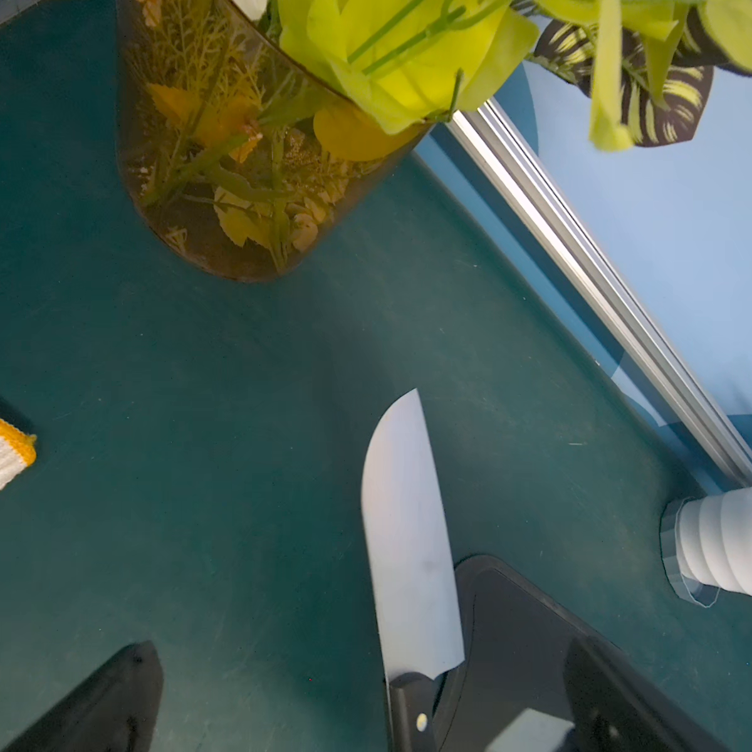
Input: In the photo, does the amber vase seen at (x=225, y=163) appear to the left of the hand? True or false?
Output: True
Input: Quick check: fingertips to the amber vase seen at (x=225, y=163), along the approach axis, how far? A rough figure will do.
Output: About 0.19m
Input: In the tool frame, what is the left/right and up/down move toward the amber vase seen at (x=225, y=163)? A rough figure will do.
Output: Left 0.07m; up 0.09m
